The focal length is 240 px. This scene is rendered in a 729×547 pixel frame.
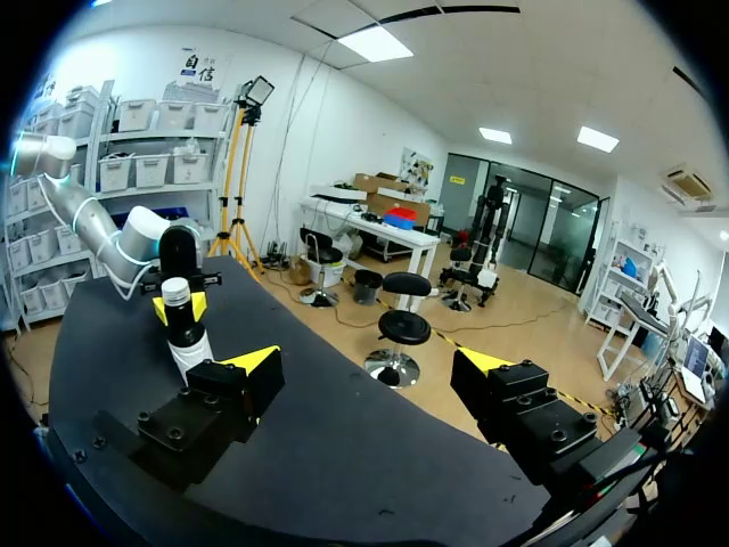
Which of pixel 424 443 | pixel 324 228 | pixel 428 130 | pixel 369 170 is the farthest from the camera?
pixel 428 130

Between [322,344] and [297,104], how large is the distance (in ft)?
8.968

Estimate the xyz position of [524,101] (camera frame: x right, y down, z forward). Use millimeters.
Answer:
(1887, -2067, 1936)

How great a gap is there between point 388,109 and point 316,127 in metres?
1.482

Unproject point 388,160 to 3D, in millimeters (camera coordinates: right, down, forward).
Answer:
(305, -1841, 3705)

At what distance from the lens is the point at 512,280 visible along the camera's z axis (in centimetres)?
382.5

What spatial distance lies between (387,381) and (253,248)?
73.73 inches

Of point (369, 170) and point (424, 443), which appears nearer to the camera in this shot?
point (424, 443)

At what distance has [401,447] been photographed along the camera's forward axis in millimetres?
289

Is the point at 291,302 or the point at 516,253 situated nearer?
the point at 291,302

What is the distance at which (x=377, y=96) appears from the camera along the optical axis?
2.943 m

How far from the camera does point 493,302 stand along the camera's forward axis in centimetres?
282.0

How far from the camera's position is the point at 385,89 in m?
2.814

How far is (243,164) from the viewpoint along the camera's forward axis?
1.767 meters

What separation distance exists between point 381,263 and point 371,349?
70.86 inches

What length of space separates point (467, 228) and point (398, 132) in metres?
2.847

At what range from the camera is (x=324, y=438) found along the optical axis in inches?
11.37

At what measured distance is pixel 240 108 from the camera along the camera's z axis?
128.4 centimetres

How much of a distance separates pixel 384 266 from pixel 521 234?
3.436 m

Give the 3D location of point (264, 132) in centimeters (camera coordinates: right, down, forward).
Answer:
(-111.1, -144.7, 204.6)

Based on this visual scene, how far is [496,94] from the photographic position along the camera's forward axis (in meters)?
2.058

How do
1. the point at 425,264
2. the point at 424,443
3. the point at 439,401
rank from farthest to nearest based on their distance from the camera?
the point at 425,264
the point at 439,401
the point at 424,443

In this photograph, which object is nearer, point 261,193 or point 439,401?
point 439,401
